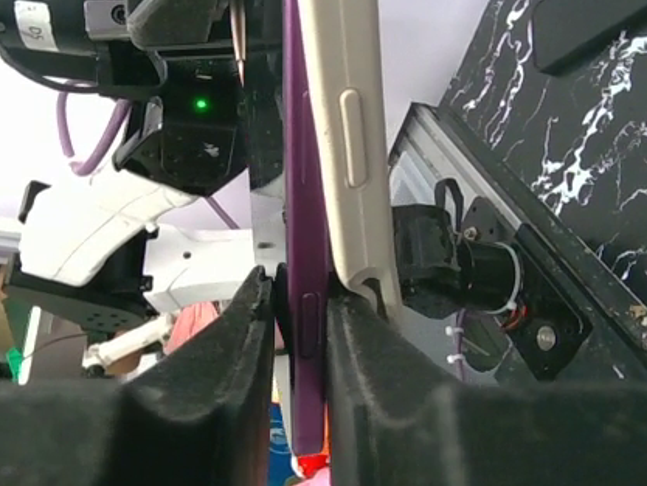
the surface at [163, 270] distance to camera:
19.4 inches
the surface at [249, 292] depth from viewpoint:
4.8 inches
nearer of the surface at [368, 78] and the surface at [584, 399]:
The surface at [584, 399]
straight-line distance the surface at [584, 399] to the surface at [368, 78]:
2.5 inches
depth to the surface at [163, 232]:
19.9 inches
closest between the surface at [204, 264] and the surface at [407, 126]:
The surface at [204, 264]
spatial distance the surface at [163, 270] to the surface at [249, 292]:
15.3 inches
